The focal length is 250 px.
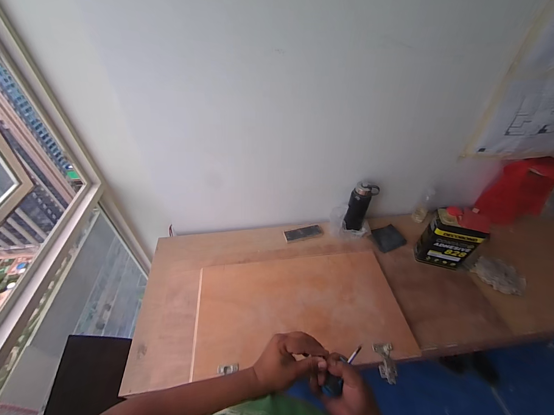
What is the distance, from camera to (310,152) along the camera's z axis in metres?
1.15

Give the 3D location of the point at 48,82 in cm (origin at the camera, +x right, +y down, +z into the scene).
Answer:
(-66.2, -36.1, 72.0)

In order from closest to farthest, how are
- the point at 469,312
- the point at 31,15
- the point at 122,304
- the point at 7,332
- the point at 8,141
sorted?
the point at 7,332 < the point at 31,15 < the point at 8,141 < the point at 469,312 < the point at 122,304

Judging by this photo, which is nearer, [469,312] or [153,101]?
[153,101]

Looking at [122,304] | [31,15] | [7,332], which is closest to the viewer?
[7,332]

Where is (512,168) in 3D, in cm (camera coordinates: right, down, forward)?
(98.1, -16.4, 103.4)

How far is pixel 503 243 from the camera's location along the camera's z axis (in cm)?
115.7

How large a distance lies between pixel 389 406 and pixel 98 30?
6.172 feet

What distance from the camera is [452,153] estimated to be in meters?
1.03

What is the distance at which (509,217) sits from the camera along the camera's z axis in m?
1.18

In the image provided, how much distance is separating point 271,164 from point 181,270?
0.59 metres

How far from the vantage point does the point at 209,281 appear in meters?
0.98

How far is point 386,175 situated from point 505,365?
1.13m

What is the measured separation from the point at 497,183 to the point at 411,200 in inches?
14.98

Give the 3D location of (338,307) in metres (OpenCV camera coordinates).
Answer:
(0.222, 0.361, 0.899)

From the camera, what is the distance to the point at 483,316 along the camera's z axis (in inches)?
35.73

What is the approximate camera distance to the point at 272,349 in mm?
433

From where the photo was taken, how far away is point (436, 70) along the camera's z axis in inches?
35.38

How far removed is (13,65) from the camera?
66.4cm

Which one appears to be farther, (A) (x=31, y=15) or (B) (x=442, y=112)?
(B) (x=442, y=112)

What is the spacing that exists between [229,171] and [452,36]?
91.0cm

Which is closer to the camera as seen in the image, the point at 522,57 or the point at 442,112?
the point at 522,57

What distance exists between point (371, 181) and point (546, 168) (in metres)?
0.66
